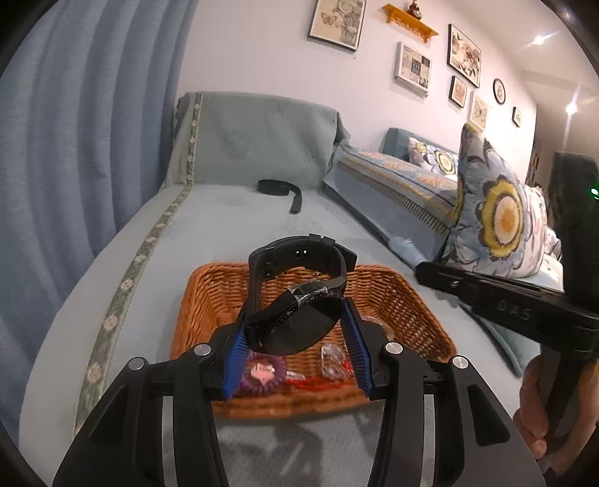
Query: Distance from camera: which is greater, the point at (434, 341) or the point at (436, 75)?
Result: point at (436, 75)
Query: Can you tell me whether the point at (169, 280) or the point at (119, 152) is closer to the camera?
Result: point at (169, 280)
Query: What's the distance to the point at (277, 185) from the camera position? Answer in inches. Number only.
Result: 37.2
Query: Give an estimate of the distance between the point at (434, 341) and the point at (119, 152). Answer in inches. Number only.
Result: 33.0
Query: Estimate how far the point at (277, 185) lies from the point at (402, 334) in the physical scene. Answer in inches. Number only.
Result: 31.7
